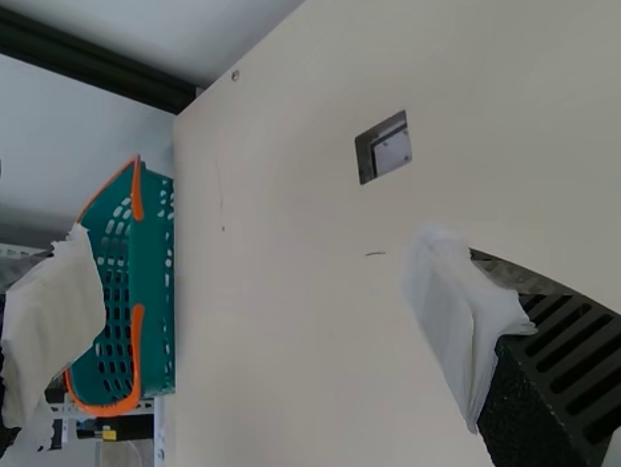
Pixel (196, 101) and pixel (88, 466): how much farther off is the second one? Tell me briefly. Estimated 179.0 cm.
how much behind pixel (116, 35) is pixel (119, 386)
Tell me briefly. The gap is 14.6 cm.
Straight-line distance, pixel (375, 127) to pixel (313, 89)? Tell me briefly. Roughly 11.1 cm.
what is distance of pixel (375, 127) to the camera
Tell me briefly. The depth is 50.6 cm.
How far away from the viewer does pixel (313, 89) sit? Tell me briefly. I'd say 58.2 cm.
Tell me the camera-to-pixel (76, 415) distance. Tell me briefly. That's 127.2 cm.
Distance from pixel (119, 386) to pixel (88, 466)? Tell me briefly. The distance is about 211.3 cm.
